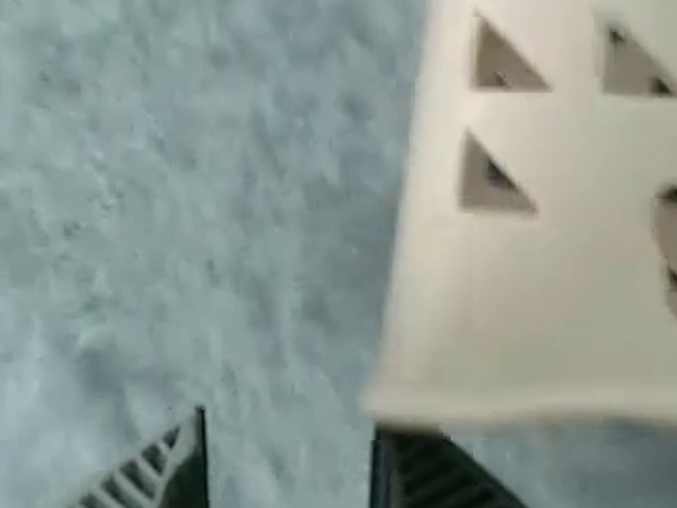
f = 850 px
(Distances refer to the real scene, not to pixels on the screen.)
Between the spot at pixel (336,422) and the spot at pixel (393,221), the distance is 4.5 cm.
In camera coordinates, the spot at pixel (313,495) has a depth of 18.6 cm.
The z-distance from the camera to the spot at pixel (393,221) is 18.3 cm.
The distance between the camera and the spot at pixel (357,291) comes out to 18.3 cm.
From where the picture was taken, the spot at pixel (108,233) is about 19.1 cm away.
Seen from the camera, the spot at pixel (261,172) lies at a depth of 18.7 cm.
